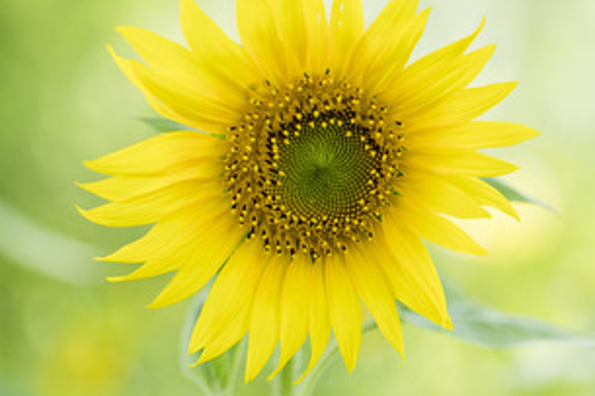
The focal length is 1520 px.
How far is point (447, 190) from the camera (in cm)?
50.2
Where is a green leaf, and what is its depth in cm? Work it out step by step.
Pixel: (492, 324)
Endpoints: (400, 311), (594, 342)
Span in pixels = √((594 − 400)² + (342 − 311)²) = 196 px
True span ≈ 6.4 cm
Distance from the camera = focal length × true span ÷ span in pixels = 1520 × 6.4 ÷ 196 = 49.6 cm
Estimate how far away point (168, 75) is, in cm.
50.5
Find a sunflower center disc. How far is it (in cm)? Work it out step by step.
Pixel: (313, 166)
Endpoints: (260, 238), (363, 92)
Span in pixels = √((363 − 260)² + (238 − 92)²) = 179 px
True span ≈ 6.4 cm
Distance from the camera = focal length × true span ÷ span in pixels = 1520 × 6.4 ÷ 179 = 54.3 cm
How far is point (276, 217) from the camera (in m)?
0.534
